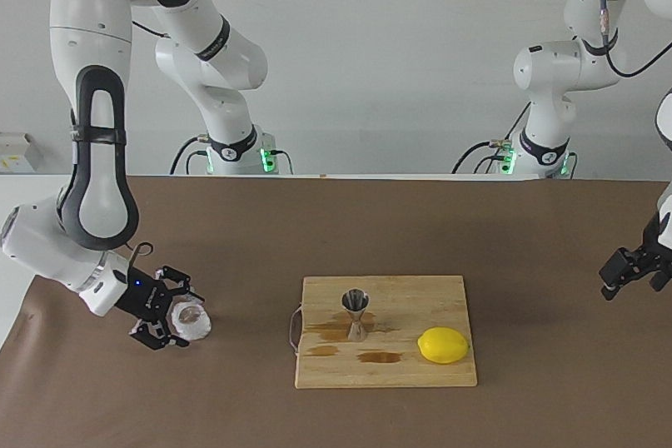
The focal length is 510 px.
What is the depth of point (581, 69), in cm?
111.1
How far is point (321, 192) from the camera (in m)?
1.223
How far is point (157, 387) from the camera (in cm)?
92.6
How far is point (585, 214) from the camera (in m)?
1.180
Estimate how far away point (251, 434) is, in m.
0.879
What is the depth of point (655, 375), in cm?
95.2
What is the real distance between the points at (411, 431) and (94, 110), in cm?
69.8
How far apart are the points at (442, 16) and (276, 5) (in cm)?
50.0
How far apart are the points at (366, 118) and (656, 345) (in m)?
1.262
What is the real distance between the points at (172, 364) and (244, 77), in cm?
62.0
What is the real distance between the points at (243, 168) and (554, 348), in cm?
88.7
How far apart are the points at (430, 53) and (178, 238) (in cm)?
103.2
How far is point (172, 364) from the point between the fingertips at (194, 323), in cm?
8.5
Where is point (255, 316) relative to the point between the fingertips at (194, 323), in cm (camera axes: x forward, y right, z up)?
3.2, 10.9, 1.0
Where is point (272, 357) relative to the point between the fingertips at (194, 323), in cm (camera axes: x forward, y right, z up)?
-1.9, 15.5, -6.3
